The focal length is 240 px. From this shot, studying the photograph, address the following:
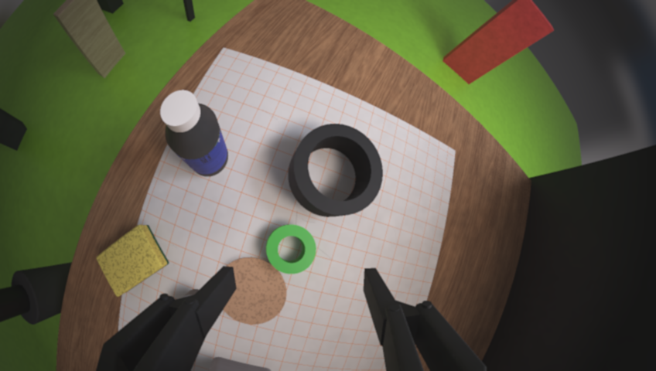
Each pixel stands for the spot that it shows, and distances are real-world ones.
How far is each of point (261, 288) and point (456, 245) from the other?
1.044ft

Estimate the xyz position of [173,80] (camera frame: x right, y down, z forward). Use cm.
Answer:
(-22.1, -15.0, 27.3)

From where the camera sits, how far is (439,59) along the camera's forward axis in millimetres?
1694

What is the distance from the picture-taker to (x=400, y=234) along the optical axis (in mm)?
334

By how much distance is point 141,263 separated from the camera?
0.674ft

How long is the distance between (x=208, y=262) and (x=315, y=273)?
0.438 ft

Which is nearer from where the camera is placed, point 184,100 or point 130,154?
point 184,100

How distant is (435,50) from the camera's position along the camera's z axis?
1710 mm

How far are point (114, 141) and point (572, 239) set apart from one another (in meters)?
1.794

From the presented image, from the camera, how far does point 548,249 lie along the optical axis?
355 millimetres

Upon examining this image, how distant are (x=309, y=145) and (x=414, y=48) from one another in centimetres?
185.9

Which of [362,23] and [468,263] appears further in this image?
[362,23]

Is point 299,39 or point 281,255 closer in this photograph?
point 281,255

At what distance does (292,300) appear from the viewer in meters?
0.276

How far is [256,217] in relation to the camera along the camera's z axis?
281 mm

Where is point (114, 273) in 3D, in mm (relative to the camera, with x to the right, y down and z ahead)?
(-252, 104, 191)

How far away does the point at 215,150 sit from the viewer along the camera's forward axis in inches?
8.29
